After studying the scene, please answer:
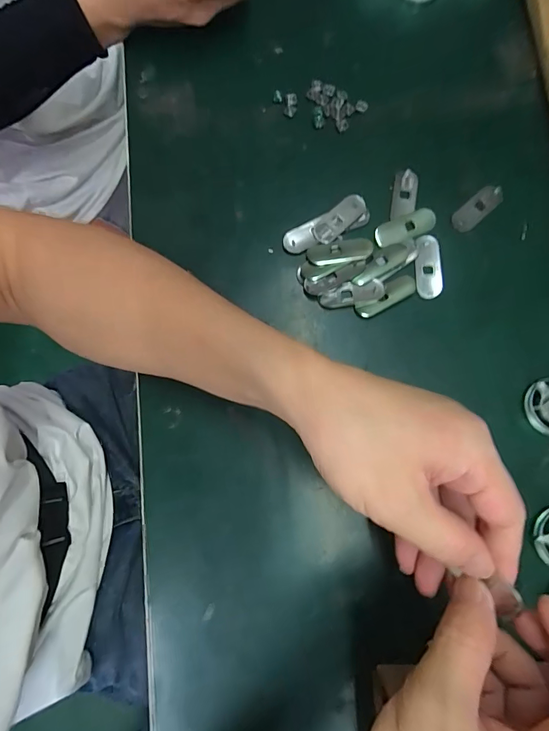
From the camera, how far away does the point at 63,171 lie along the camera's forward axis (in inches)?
19.51

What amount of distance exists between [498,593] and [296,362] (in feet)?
0.48

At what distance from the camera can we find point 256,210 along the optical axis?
31.3 cm

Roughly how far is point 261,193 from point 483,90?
0.21 metres

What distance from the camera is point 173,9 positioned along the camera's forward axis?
30.7cm

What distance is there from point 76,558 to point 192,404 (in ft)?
0.70

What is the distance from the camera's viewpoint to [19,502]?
317 mm

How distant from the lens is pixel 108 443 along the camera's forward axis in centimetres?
42.2

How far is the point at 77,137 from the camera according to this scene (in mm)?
491

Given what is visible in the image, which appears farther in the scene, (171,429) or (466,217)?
(466,217)

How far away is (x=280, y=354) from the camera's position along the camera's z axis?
19.2cm

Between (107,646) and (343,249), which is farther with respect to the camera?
(107,646)

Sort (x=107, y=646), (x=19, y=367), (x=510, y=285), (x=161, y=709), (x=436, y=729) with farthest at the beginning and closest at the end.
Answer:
1. (x=19, y=367)
2. (x=107, y=646)
3. (x=510, y=285)
4. (x=161, y=709)
5. (x=436, y=729)

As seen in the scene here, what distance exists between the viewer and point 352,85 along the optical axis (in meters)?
0.34

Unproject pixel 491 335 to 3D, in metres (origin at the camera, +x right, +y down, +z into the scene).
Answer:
(0.165, -0.023, 0.293)

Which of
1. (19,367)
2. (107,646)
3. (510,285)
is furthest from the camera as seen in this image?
(19,367)

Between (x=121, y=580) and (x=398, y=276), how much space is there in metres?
0.39

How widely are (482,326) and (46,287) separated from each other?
0.30 metres

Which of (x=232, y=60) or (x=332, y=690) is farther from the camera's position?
(x=232, y=60)

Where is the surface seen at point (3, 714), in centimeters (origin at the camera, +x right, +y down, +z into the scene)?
(-18.9, 24.3, 26.9)

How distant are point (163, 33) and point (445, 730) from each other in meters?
0.48

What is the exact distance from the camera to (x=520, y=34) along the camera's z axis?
1.134 feet

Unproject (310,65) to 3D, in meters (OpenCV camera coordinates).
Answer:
(0.032, -0.263, 0.339)
